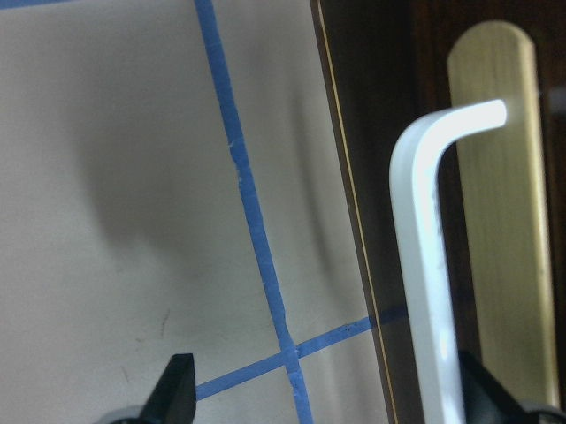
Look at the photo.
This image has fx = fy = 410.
Could you estimate how far the drawer at pixel (x=380, y=89) is from the camera? No need to be exact.
21 cm
Which is nearer to us in this shot, the point at (x=21, y=341) or the point at (x=252, y=335)?
The point at (x=21, y=341)
the depth at the point at (x=274, y=118)? No need to be exact.
26 cm
Is the point at (x=87, y=70) less than 10 cm away from where the picture was taken? Reply YES or NO.
NO
Is it the point at (x=338, y=306) or the point at (x=500, y=98) that's farther from the camera?
The point at (x=338, y=306)
I'm checking: the point at (x=325, y=392) further than 52 cm from the camera? Reply YES or NO.
NO
Not the pixel distance, the real one: how far is the drawer at pixel (x=380, y=89) from the point at (x=21, y=341)? No need to be exact.
24 cm
